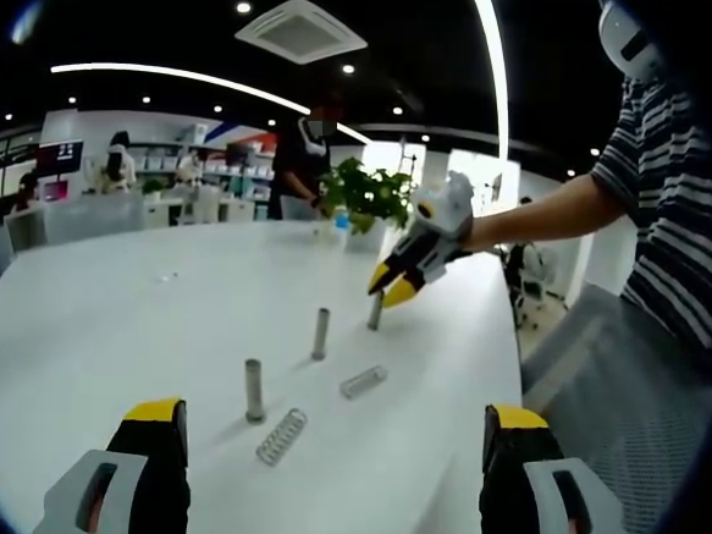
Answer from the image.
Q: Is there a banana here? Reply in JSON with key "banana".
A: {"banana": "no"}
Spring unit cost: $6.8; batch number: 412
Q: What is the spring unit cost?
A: $6.8 per spring
Q: Determine the distance from the pins seen at (255, 390) to pixel (382, 225).
A: 78.5 centimeters
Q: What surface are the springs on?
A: They are lying on a white tabletop.
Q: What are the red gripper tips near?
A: The gripper tips are yellow, not red, and one pair is at a metal pin.
